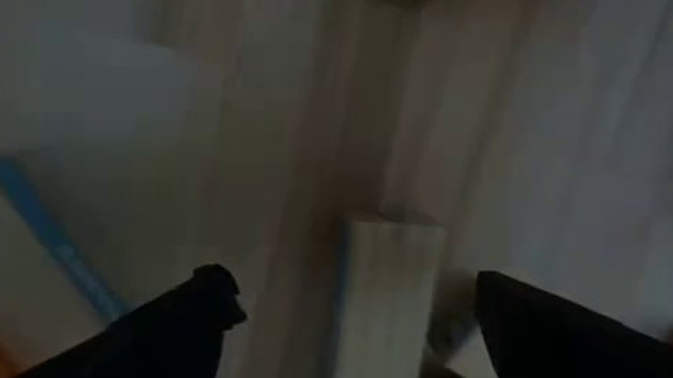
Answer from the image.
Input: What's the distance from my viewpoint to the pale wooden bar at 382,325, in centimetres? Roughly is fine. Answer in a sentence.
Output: The pale wooden bar at 382,325 has a depth from the camera of 12 cm.
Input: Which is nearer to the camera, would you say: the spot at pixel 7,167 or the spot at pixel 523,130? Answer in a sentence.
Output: Between the spot at pixel 7,167 and the spot at pixel 523,130, the one closer to the camera is the spot at pixel 7,167.
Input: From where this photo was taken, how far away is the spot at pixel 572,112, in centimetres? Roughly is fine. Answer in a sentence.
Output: The camera is separated from the spot at pixel 572,112 by 13 cm.
